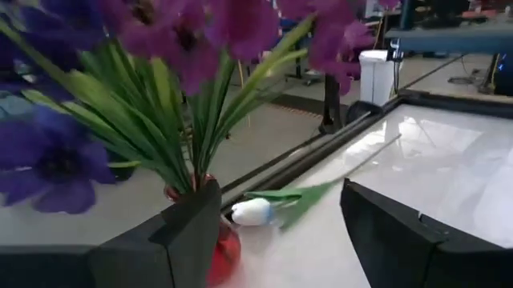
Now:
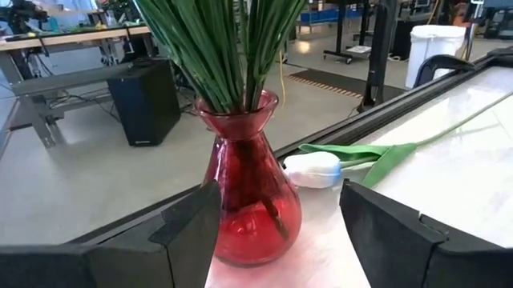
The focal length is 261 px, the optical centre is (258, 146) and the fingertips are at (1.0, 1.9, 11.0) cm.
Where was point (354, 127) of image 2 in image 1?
[298, 165]
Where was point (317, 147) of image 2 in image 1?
[258, 194]
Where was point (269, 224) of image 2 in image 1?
[219, 255]
